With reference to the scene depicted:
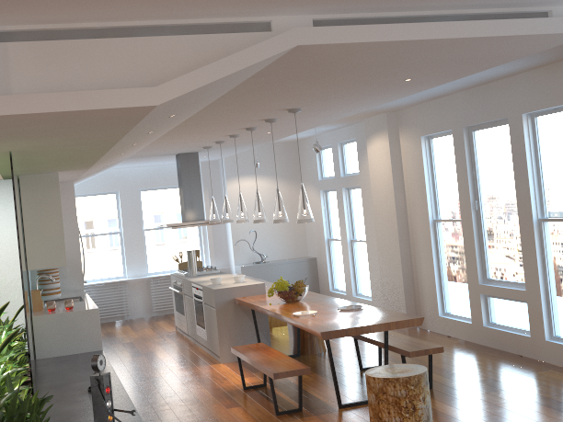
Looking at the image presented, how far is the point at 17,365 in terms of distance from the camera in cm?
678

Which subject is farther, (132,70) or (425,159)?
(425,159)

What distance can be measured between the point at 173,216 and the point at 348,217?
337 cm

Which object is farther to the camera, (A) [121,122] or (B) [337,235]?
(B) [337,235]

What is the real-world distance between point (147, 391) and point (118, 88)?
4787mm

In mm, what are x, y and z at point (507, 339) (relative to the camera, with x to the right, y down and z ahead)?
(2273, 1296, 8341)

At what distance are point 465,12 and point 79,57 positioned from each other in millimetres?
2114

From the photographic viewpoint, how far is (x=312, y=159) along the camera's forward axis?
1333 centimetres

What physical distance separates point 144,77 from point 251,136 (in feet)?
18.4

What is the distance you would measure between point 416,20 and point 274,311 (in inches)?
156

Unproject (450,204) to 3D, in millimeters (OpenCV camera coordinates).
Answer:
(1928, -76, 9398)

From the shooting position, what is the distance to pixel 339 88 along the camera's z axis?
598cm

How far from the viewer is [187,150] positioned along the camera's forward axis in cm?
1079

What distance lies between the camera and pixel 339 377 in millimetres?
7899

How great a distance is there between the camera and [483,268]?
8.75 metres

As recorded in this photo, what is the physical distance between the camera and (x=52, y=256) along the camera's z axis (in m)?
8.37

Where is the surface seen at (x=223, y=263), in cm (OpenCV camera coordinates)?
(-101, 90, 1403)

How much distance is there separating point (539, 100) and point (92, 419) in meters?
4.72

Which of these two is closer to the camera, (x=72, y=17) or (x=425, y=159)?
(x=72, y=17)

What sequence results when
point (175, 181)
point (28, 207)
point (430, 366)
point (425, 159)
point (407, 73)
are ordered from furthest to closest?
point (175, 181)
point (425, 159)
point (28, 207)
point (430, 366)
point (407, 73)

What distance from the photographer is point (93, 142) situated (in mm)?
5434

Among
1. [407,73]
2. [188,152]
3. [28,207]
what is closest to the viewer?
[407,73]

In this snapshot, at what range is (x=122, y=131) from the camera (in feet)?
16.3
